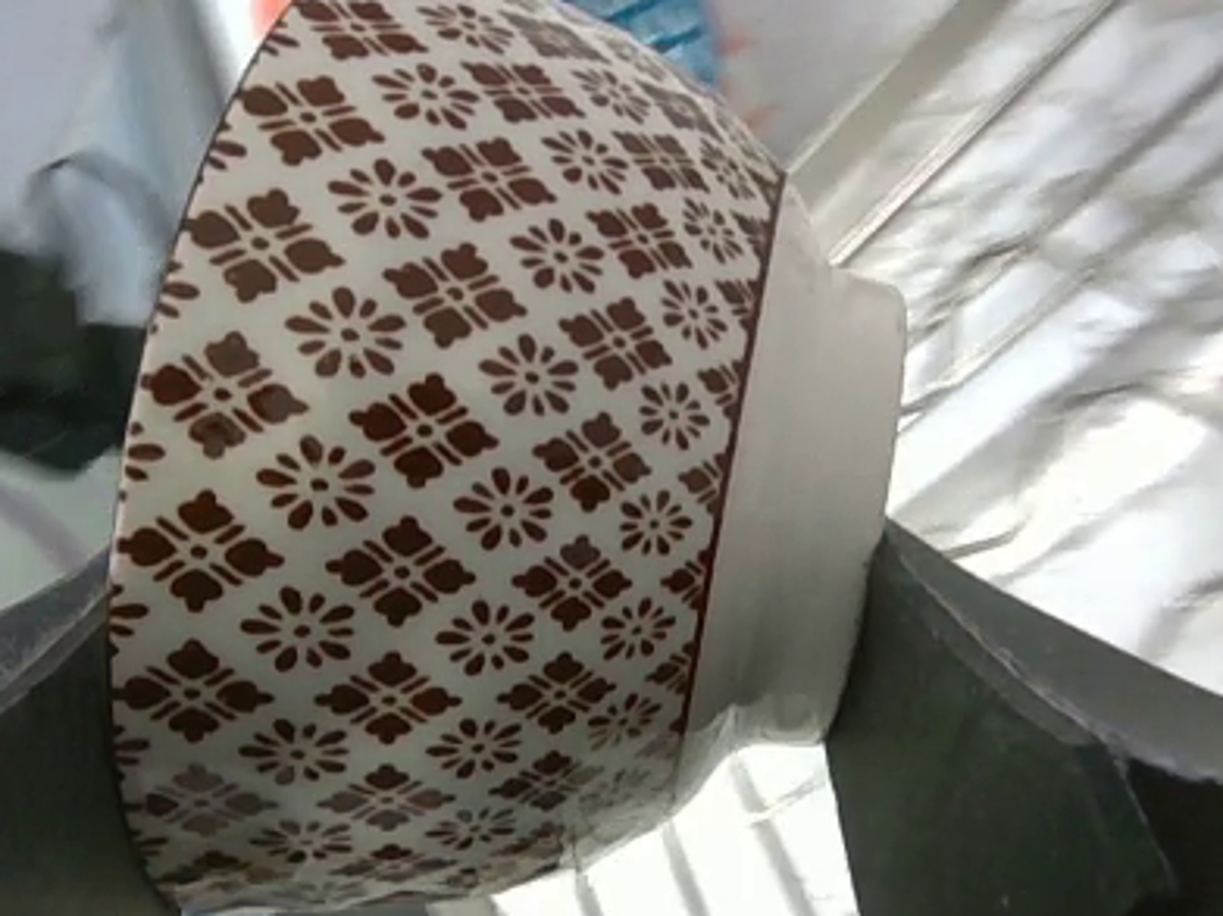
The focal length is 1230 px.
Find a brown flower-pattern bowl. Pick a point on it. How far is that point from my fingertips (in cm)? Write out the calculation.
Where the fingertips would meet: pixel (517, 517), depth ≈ 14.9 cm
Brown flower-pattern bowl: pixel (508, 467), depth ≈ 10.2 cm
Forward = object depth - fingertip depth = 10.2 - 14.9 = -4.7 cm
Right of the fingertips ≈ 0.0 cm
Down from the fingertips ≈ -1.1 cm
Straight-line distance = √(forward² + right² + down²) = √((-4.7)² + 0.0² + (-1.1)²) = 4.8 cm
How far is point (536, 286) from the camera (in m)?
0.10
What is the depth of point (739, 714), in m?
0.08
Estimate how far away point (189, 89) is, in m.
0.67
